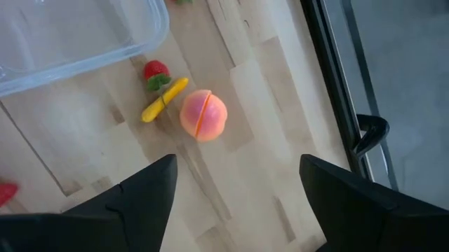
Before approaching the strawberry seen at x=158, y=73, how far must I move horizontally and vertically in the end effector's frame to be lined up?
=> 3.1 inches to the left, then 0.9 inches up
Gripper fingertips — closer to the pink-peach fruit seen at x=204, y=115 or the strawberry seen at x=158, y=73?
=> the pink-peach fruit
